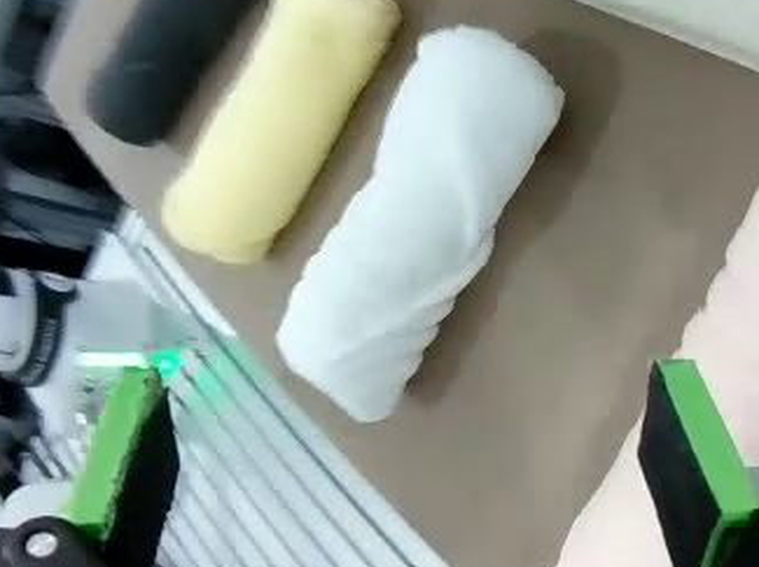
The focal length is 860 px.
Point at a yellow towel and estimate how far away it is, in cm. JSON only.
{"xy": [269, 136], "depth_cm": 53.6}
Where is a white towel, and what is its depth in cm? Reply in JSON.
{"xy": [472, 117], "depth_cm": 41.5}
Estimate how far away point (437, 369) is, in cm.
48.0
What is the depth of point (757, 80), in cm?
39.4
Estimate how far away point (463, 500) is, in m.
0.448
